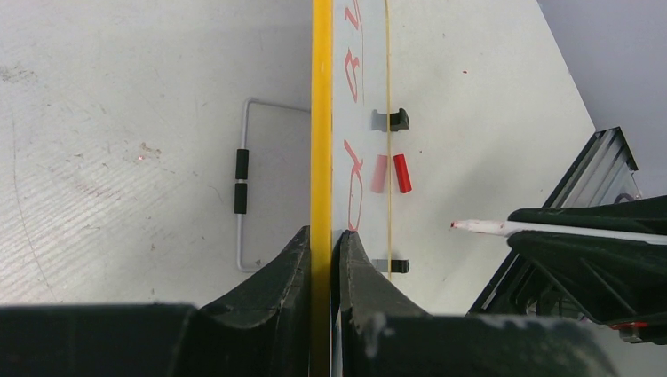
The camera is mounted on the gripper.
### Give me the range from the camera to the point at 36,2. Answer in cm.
27.5 centimetres

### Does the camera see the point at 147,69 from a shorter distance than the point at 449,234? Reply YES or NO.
YES

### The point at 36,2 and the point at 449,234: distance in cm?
43.5 centimetres

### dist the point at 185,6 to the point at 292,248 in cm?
29.2 centimetres

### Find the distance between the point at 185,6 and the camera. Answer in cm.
32.4 centimetres

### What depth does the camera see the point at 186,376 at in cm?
3.4 centimetres

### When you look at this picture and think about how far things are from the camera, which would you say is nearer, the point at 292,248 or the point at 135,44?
the point at 292,248

